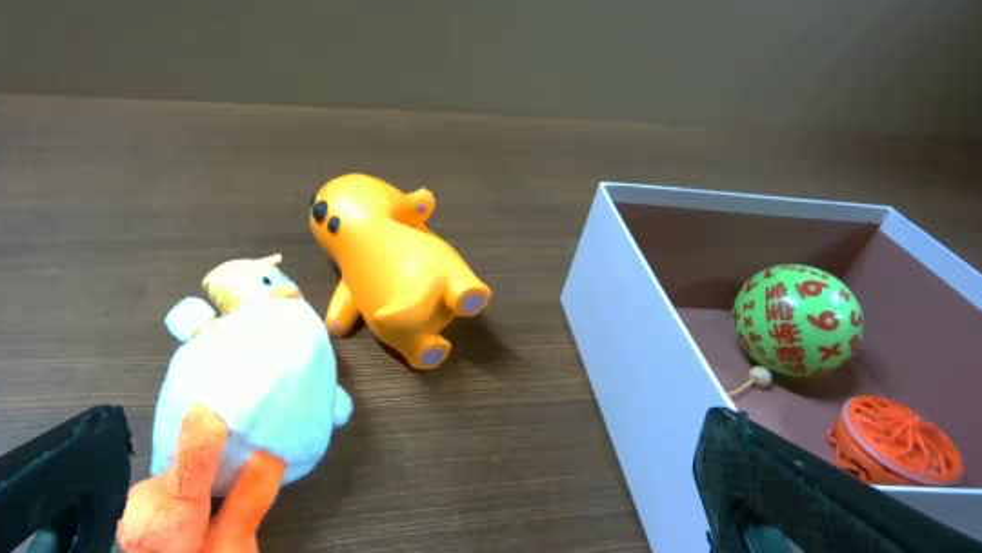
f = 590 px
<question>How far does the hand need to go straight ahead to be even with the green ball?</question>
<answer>The green ball is 0.202 m ahead.</answer>
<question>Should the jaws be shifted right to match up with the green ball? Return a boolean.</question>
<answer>True</answer>
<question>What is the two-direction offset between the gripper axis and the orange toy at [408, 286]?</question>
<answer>It's 0.004 m to the left and 0.090 m down in the gripper's frame.</answer>
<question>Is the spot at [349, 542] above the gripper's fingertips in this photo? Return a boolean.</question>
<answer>False.</answer>
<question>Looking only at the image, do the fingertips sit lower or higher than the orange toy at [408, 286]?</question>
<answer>In the image, the fingertips appear lower than the orange toy at [408, 286].</answer>
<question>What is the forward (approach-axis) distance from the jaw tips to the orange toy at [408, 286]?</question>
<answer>Looks like 0.191 m.</answer>
